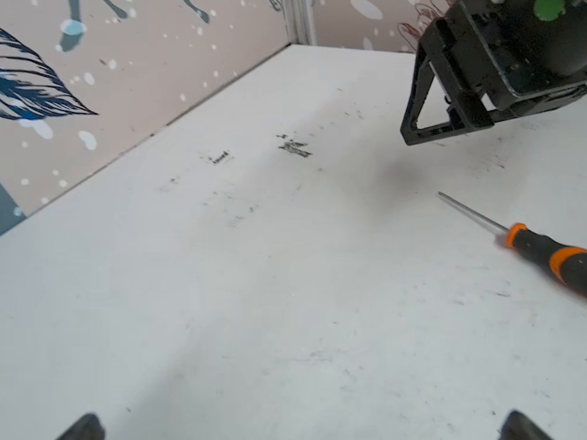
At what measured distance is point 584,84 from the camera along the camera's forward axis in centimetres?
24.2

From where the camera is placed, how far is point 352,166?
16.79 inches

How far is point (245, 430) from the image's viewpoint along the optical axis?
24.8cm

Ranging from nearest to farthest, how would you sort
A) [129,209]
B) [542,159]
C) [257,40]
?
[542,159]
[129,209]
[257,40]

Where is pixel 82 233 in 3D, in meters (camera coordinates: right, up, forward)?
(-0.223, -0.012, 0.430)

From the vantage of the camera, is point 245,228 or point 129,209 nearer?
point 245,228

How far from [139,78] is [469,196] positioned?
478 mm

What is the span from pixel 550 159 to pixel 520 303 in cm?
17.2

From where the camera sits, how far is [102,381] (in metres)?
0.292

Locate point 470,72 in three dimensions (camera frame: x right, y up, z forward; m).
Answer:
(0.103, 0.080, 0.229)

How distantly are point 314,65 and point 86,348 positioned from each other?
1.671 feet

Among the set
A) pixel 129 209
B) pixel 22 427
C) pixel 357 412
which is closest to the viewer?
pixel 357 412

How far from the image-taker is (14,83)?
0.468m

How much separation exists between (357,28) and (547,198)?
20.12 inches

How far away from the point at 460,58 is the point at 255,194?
0.244 m

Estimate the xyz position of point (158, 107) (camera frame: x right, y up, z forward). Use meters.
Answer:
(-0.209, 0.164, 0.617)

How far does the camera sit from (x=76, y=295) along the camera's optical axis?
14.26 inches

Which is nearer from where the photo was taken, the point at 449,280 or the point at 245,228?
the point at 449,280

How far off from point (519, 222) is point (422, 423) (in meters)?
0.164

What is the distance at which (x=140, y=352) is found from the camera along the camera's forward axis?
1.000ft

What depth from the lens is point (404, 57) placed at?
61.3 centimetres

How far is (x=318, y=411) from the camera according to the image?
248 mm

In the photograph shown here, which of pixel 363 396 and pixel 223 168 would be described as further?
pixel 223 168
